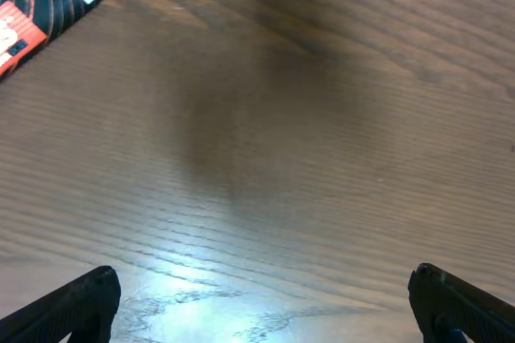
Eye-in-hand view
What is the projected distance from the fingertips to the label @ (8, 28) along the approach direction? About 5.5 inches.
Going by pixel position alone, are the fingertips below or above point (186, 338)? Above.
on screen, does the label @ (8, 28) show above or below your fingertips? Above.
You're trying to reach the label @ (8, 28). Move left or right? Left.
